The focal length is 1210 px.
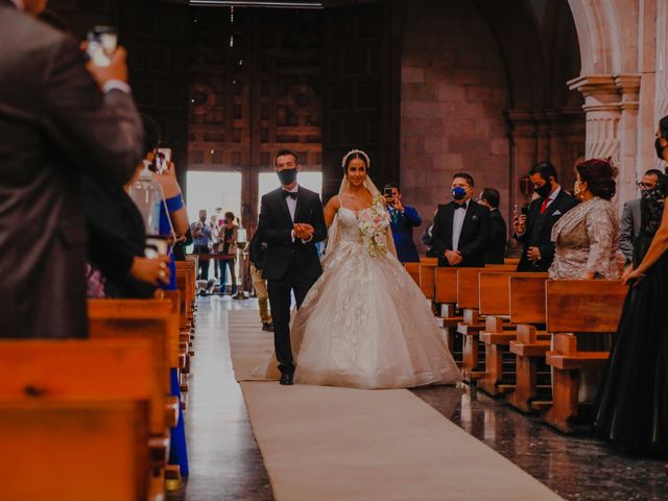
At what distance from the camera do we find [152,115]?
63.2 feet

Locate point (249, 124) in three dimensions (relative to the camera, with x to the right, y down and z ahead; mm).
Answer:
(-1532, -2294, 21984)

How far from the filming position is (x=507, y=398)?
8430mm

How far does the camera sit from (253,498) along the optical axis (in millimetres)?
5266

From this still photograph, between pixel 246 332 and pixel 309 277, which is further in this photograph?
pixel 246 332

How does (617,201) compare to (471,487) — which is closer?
(471,487)

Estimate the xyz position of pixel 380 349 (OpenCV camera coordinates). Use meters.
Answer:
(0.35, 0.74, 9.05)

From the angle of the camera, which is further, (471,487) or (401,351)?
(401,351)

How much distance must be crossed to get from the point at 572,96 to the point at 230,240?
661 centimetres

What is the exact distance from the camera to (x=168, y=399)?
158 inches

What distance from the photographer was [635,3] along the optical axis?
41.3ft

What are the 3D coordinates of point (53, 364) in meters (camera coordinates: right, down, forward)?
(-0.55, 0.22, 2.35)

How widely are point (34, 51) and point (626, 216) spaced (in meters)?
8.26

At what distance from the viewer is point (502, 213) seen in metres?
20.1

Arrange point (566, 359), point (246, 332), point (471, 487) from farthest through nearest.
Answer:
point (246, 332)
point (566, 359)
point (471, 487)

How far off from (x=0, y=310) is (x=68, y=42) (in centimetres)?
59

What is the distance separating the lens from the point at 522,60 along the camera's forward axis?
2017 cm

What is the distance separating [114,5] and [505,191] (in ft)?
23.3

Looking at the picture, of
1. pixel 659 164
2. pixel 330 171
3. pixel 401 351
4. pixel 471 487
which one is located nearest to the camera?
pixel 471 487

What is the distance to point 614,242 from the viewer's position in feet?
25.1

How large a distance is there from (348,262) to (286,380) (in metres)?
1.08

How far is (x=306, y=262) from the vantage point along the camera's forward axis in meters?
9.46

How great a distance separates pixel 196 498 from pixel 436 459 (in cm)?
144
